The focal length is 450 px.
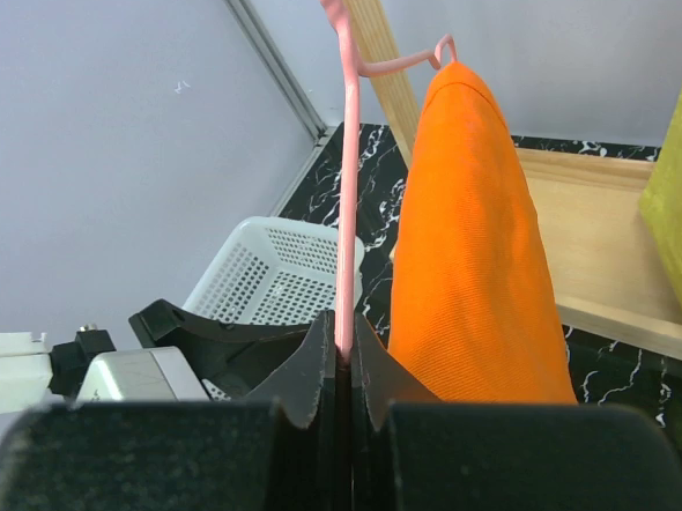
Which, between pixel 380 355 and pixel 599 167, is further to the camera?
pixel 599 167

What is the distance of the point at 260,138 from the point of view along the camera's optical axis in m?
0.938

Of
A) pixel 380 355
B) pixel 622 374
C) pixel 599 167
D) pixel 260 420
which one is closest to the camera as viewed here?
pixel 260 420

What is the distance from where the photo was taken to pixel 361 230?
2.631ft

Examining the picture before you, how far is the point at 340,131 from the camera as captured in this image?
0.984m

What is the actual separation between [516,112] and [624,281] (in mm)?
326

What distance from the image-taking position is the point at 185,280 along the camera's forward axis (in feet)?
2.868

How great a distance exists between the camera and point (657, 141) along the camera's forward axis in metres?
0.648

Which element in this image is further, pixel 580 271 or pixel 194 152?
pixel 194 152

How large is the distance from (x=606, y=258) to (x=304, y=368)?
60.5cm

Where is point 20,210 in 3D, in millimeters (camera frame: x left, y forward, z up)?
(452, 640, 63)

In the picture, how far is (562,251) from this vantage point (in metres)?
0.617

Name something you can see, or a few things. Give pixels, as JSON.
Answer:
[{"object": "thin pink wire hanger", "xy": [348, 191]}]

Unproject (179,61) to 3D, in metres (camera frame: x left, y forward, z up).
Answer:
(0.272, 0.769, 0.326)

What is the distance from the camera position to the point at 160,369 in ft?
0.419

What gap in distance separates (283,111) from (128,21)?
1.128 ft

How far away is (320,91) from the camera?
947mm

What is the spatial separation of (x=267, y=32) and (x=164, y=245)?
1.458 ft
